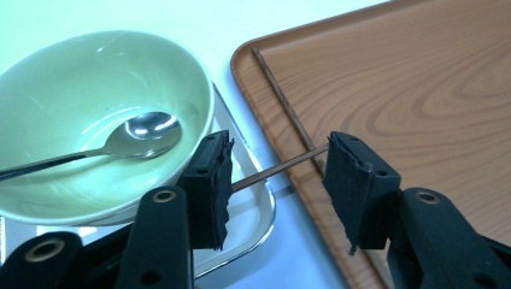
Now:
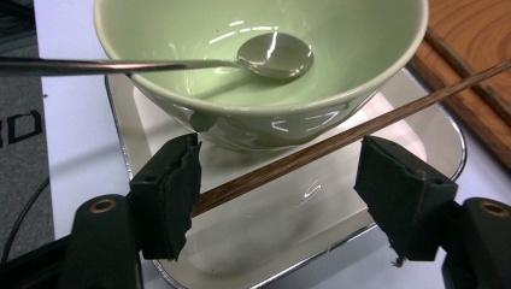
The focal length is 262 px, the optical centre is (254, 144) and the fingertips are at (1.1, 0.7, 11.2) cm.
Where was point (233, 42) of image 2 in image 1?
[106, 128]
